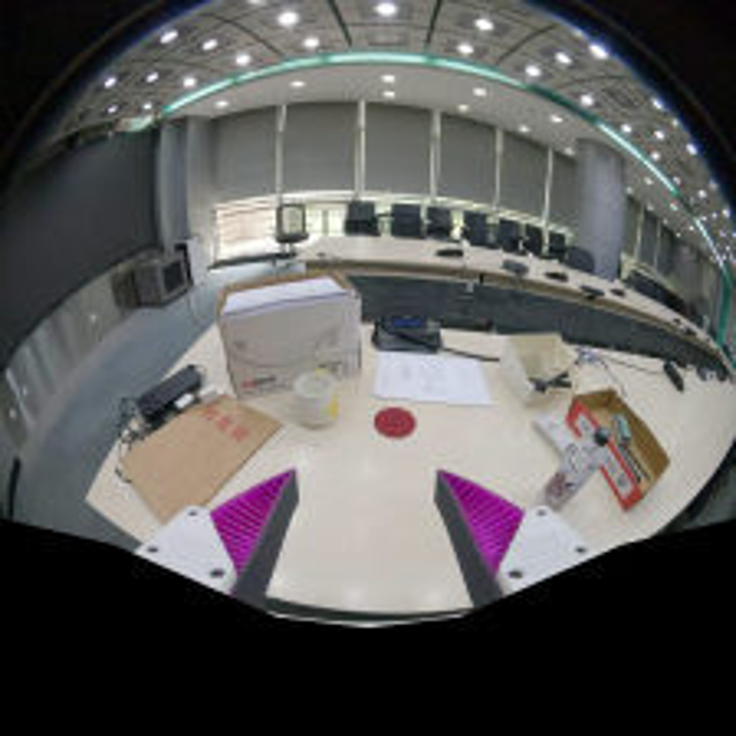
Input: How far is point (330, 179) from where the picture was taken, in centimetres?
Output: 415.3 cm.
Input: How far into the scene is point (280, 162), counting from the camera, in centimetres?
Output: 382.9 cm.
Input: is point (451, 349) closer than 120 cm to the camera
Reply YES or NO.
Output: YES.
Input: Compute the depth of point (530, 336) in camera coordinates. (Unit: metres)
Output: 0.733 m.
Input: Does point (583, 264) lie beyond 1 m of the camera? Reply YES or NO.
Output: YES.
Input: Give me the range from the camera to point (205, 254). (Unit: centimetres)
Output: 369.3 cm.
